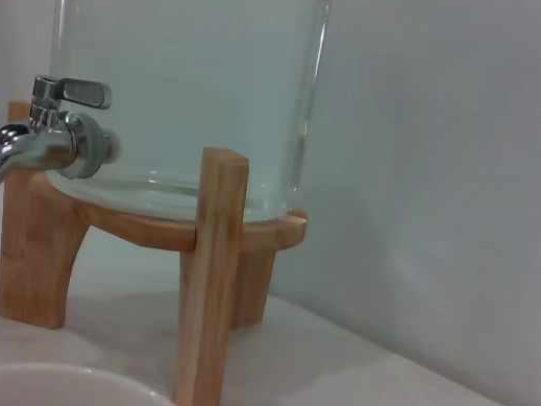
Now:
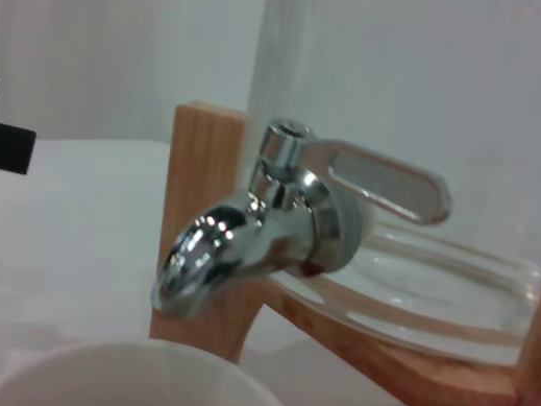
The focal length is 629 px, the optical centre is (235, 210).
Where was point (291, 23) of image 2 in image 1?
[65, 32]
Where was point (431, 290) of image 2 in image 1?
[165, 193]
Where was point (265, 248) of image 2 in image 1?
[42, 150]
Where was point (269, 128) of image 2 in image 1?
[36, 79]
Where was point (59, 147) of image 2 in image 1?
out of view
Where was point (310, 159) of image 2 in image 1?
[58, 91]
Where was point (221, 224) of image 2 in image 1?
[10, 133]
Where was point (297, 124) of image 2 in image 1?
[54, 77]
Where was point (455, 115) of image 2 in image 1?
[154, 76]
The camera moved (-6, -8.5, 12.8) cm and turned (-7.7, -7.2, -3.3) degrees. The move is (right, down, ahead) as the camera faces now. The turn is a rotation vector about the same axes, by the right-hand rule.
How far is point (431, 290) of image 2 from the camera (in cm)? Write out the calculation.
Match in image 1: (165, 193)
Lens distortion: small
Without the rotation = (165, 193) rotated by (7.7, 7.2, 3.3) degrees = (248, 106)
Disparity in y = 106 - 290 = -184 px
Pixels from centre = 106 - 210 = -104 px
Depth = (focal length * move down - pixels from centre * move ahead) / disparity = (629 * (-8.5) - (-104) * 12.8) / (-184) = (-5346.5 - (-1331.2)) / (-184) = -4015.3 / (-184) = 21.8 cm
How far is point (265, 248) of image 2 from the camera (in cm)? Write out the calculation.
Match in image 1: (42, 150)
Lens distortion: small
Without the rotation = (42, 150) rotated by (7.7, 7.2, 3.3) degrees = (129, 57)
Disparity in y = 57 - 248 = -191 px
Pixels from centre = 57 - 210 = -153 px
Depth = (focal length * move down - pixels from centre * move ahead) / disparity = (629 * (-8.5) - (-153) * 12.8) / (-191) = (-5346.5 - (-1958.4)) / (-191) = -3388.1 / (-191) = 17.7 cm
